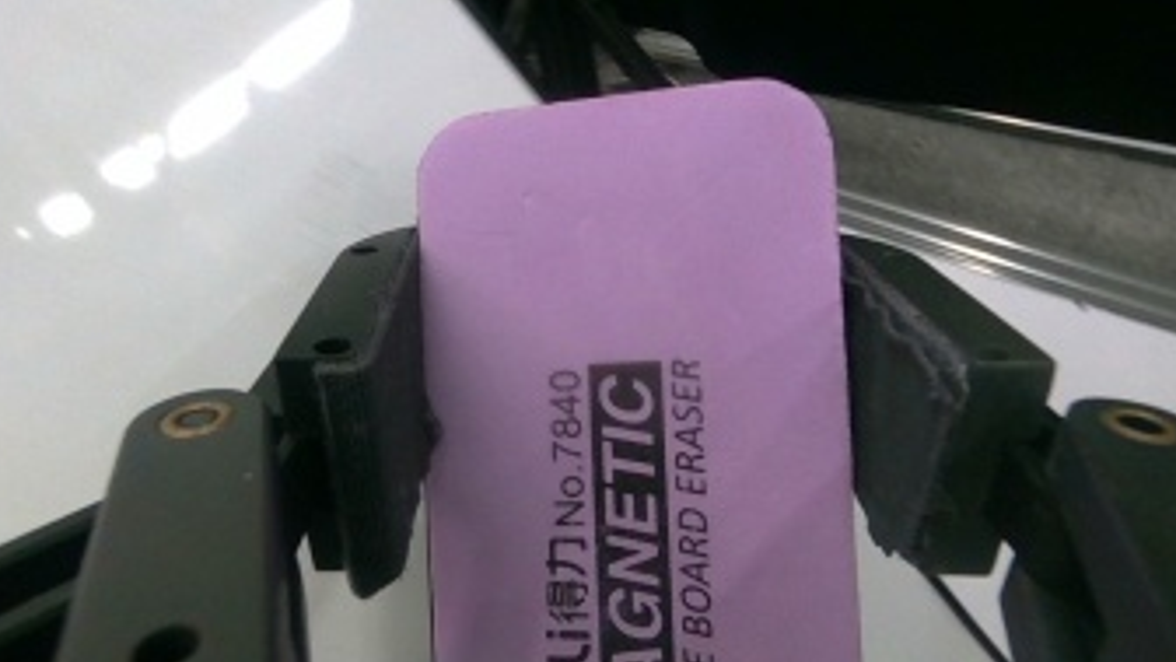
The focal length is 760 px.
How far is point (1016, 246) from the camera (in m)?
1.134
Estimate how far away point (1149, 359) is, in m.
0.296
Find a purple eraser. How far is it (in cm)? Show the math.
Pixel: (638, 492)
Edge pixels: (439, 446), (845, 428)
Size in pixels = √((845 − 439)² + (446 − 428)²) = 406 px
Actual size ≈ 5.2 cm
Distance from the camera = focal length × actual size ÷ size in pixels = 760 × 5.2 ÷ 406 = 9.7 cm
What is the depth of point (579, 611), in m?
0.097
